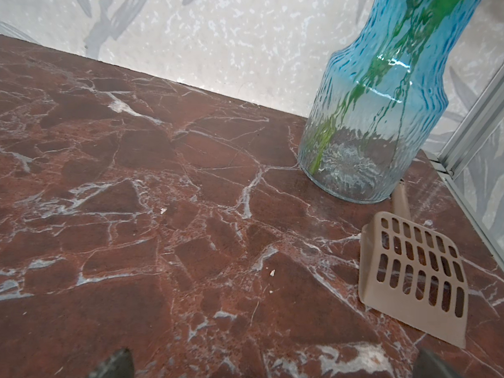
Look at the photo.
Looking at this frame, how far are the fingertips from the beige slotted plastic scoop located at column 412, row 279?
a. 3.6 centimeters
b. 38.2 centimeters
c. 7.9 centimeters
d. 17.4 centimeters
d
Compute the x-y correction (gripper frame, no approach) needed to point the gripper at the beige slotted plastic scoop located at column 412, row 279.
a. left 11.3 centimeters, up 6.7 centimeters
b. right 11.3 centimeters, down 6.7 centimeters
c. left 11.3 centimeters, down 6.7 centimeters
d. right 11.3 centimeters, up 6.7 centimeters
b
